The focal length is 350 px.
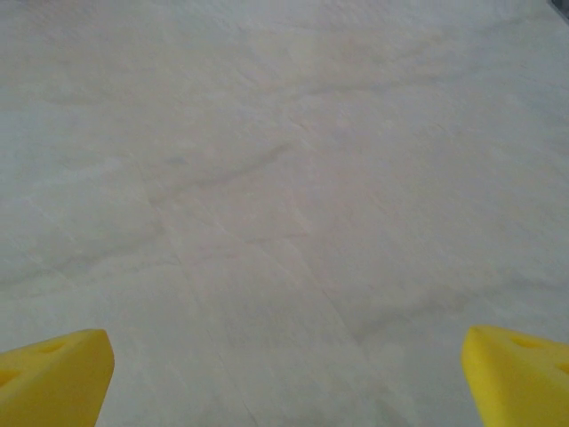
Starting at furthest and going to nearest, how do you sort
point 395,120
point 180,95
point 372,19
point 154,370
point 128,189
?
1. point 372,19
2. point 180,95
3. point 395,120
4. point 128,189
5. point 154,370

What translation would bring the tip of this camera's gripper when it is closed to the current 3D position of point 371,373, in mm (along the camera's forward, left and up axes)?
(56, -37, -33)

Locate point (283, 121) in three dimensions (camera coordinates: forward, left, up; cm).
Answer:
(24.4, -0.2, 6.5)

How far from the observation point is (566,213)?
0.621ft

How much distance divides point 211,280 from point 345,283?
6.7cm

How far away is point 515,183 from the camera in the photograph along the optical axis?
0.666 ft

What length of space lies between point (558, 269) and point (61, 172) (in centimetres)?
29.2

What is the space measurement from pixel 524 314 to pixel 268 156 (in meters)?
0.16

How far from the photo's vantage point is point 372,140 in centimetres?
22.9

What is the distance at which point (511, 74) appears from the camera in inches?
10.30

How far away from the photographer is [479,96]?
0.815 ft

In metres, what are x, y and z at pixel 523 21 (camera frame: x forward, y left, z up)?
(0.303, -0.212, 0.169)

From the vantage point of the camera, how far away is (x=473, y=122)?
0.23 metres

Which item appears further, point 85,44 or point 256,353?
point 85,44

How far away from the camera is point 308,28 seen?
314mm

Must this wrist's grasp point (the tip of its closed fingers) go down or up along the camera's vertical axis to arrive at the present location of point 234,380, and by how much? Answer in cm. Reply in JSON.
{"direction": "down", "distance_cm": 3.6}

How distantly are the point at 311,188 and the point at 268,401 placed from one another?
0.380ft

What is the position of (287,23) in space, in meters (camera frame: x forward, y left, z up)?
(0.321, -0.007, 0.177)

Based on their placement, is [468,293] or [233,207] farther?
[233,207]

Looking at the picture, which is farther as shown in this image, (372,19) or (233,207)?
(372,19)

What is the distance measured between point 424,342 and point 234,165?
14.5 centimetres

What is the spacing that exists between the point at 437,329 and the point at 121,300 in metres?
0.15

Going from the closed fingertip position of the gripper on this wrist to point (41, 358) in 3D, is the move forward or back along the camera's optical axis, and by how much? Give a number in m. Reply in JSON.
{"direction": "back", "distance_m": 0.018}

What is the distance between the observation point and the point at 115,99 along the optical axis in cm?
26.9

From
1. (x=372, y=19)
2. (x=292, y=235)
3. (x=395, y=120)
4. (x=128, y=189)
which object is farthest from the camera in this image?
(x=372, y=19)

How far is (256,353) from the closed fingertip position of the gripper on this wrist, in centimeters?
7.0

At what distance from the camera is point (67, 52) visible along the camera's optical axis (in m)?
0.31
